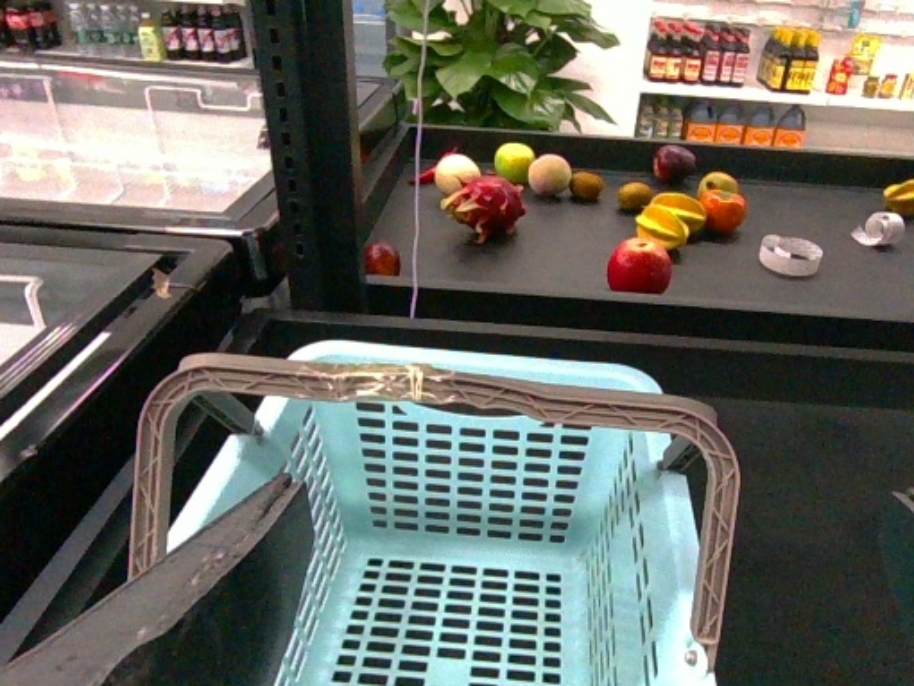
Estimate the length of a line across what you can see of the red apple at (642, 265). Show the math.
Real size ~ 9.2 cm
Edges: (608, 265), (671, 265)
Apparent size = 671 - 608 = 63 px
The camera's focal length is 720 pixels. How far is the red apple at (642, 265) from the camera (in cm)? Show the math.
Distance from the camera = focal length * real size / apparent size = 720 * 9.2 / 63 = 105.1 cm
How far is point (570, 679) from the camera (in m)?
0.543
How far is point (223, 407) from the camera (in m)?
0.411
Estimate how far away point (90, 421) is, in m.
0.566
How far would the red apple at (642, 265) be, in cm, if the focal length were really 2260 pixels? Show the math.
Distance from the camera = focal length * real size / apparent size = 2260 * 9.2 / 63 = 330.0 cm
